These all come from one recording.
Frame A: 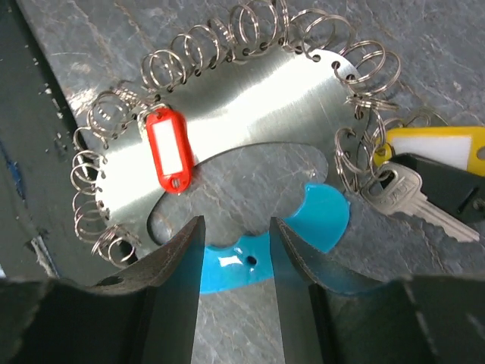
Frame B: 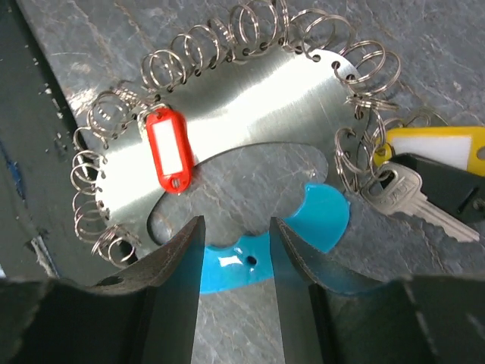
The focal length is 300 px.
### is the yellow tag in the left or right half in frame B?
right

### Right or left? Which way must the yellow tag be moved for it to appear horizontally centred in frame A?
left

